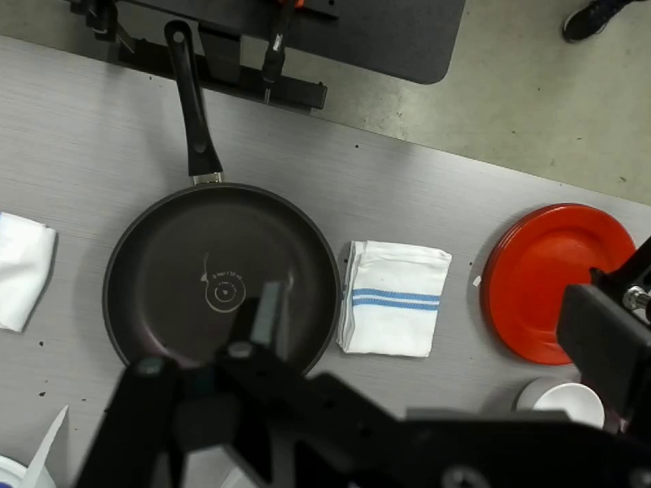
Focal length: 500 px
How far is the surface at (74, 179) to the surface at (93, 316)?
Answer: 18.7 cm
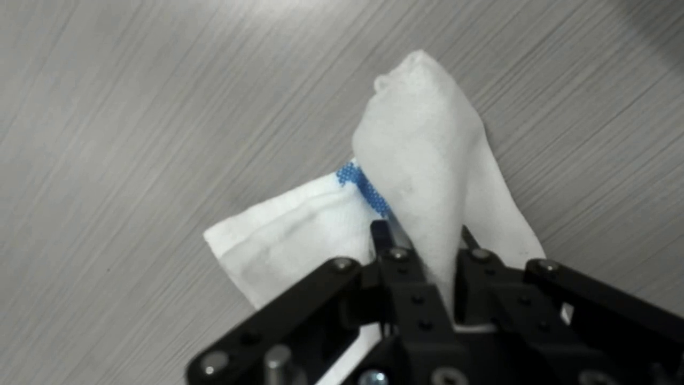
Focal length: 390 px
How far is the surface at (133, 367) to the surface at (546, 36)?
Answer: 27.4 cm
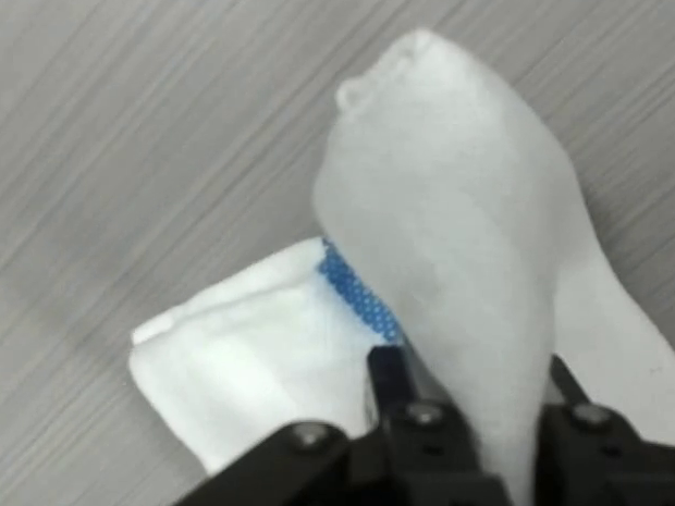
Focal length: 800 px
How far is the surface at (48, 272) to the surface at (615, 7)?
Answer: 15.7 cm
